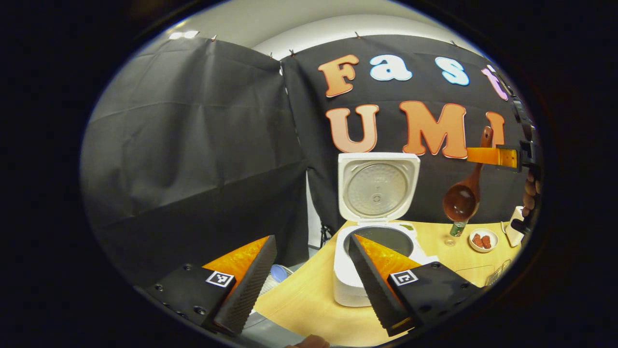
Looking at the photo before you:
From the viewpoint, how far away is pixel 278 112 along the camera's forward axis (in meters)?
0.92

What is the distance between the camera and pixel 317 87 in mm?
904

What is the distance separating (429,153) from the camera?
0.57 meters

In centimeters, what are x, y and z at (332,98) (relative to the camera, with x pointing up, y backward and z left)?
(56.1, -85.9, -14.8)

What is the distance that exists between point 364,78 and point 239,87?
2.339 feet

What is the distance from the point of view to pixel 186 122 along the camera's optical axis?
0.43 m

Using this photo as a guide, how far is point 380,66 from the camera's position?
59.4 centimetres

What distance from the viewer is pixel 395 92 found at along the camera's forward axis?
598mm

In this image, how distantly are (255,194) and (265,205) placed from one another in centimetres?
11.4

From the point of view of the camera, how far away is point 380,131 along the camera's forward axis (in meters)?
0.72

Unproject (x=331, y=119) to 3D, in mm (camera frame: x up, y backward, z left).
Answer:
(409, -906, -144)

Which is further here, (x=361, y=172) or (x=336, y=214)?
(x=336, y=214)

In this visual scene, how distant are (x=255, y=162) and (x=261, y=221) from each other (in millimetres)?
368

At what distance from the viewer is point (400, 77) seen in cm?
54.5

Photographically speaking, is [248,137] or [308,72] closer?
[248,137]

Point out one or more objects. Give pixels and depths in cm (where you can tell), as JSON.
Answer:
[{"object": "dark inner pot", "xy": [386, 235], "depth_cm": 44.2}, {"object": "wooden spoon", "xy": [463, 196]}, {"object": "small bottle", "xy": [456, 228]}, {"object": "wooden table", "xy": [309, 301]}, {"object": "white rice cooker", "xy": [347, 285], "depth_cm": 21.5}]

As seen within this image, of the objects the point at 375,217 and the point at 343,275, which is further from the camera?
the point at 375,217

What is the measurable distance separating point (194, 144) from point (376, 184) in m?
0.67
